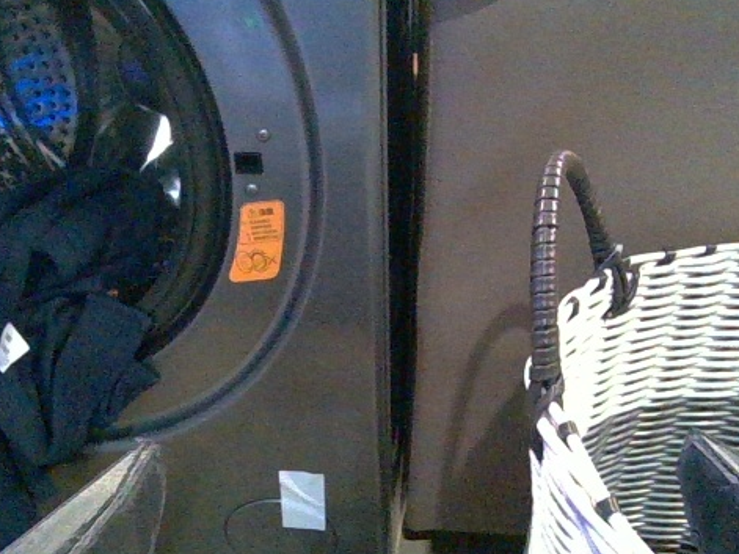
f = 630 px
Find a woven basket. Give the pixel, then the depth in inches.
(700, 335), 17.0 inches

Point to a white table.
white table not visible

